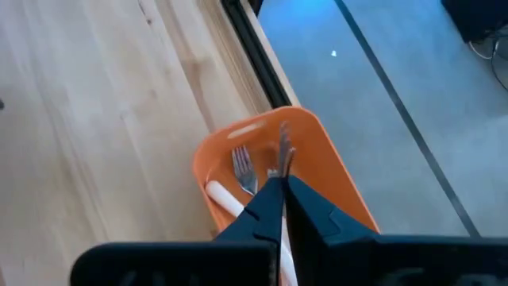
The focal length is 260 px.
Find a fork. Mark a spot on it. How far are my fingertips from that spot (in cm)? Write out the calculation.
Where the fingertips would meet: at (283, 187), depth ≈ 10.9 cm
Fork: at (242, 164), depth ≈ 31.2 cm
Ahead = object depth - fingertip depth = 31.2 - 10.9 = 20.3 cm
Right of the fingertips ≈ -3.0 cm
Down from the fingertips ≈ 0.6 cm
Distance = sqrt(ahead^2 + right^2 + down^2) = sqrt(20.3^2 + (-3.0)^2 + 0.6^2) = 20.5 cm
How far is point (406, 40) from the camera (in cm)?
188.1
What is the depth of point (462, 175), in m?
1.643
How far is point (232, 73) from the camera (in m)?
0.361
